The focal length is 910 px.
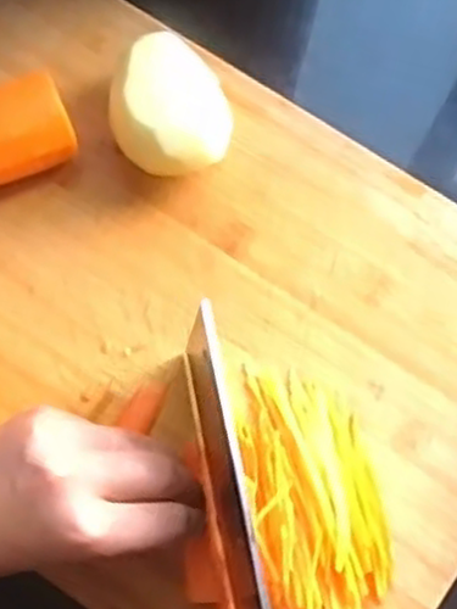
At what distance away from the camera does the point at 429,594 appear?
1.424 feet

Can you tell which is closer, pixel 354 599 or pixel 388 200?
pixel 354 599

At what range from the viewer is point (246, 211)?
478 millimetres

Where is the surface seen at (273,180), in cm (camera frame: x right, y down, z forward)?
(2.4, -6.5, 48.4)

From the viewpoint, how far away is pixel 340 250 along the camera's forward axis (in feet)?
1.557

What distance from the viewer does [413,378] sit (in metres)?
0.461

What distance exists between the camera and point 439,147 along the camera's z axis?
513 millimetres

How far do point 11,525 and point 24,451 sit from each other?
0.031m

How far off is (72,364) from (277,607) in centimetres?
15.4

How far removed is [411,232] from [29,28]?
0.765 ft

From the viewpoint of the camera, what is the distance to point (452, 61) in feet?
1.735

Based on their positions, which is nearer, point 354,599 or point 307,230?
point 354,599

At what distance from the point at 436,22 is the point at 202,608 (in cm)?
34.9

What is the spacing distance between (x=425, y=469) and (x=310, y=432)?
0.198ft

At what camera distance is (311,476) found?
1.409ft

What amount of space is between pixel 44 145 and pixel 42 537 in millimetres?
192

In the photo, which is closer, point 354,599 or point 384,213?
point 354,599

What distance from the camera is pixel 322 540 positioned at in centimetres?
42.4

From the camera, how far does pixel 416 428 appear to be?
0.452m

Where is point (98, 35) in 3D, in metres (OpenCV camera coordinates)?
(-0.072, -0.148, 0.503)

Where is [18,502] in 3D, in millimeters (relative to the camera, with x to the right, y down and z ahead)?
(-86, 81, 369)
